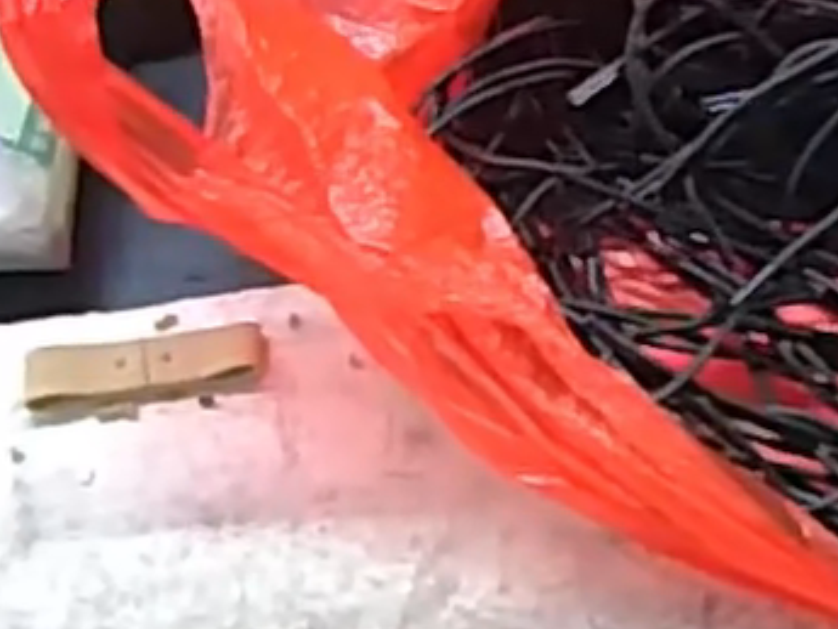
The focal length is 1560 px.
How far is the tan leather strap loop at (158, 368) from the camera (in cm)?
40.5
